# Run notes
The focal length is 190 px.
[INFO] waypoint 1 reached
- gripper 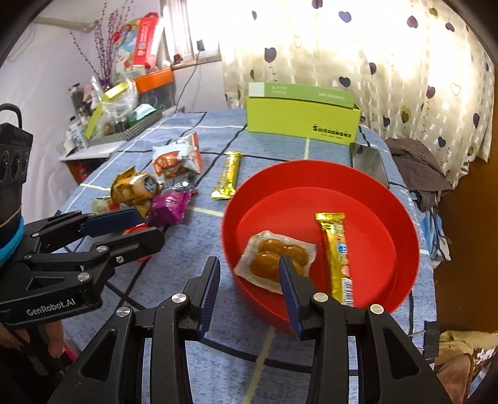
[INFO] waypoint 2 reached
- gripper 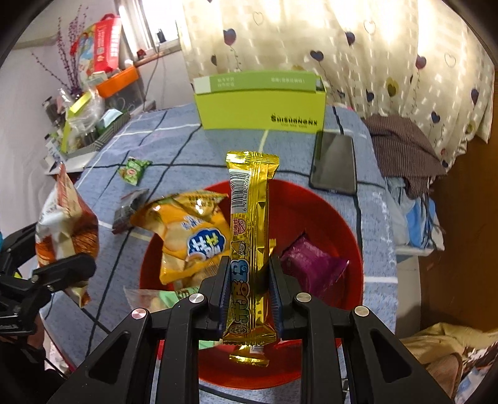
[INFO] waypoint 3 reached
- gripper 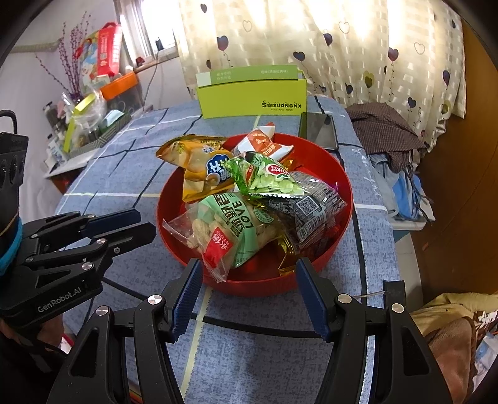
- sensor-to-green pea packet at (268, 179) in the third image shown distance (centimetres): 15.5
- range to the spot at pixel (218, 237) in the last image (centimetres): 14.2
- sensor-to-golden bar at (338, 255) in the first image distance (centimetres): 17.3
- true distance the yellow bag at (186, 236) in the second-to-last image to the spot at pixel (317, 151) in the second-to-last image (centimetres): 26.3
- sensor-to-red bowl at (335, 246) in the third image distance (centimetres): 14.2
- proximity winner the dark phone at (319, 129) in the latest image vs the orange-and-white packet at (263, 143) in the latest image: orange-and-white packet
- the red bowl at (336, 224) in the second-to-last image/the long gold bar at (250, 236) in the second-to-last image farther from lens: red bowl
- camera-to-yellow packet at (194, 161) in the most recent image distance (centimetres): 20.0
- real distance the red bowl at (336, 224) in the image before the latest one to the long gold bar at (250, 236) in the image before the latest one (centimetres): 12.0
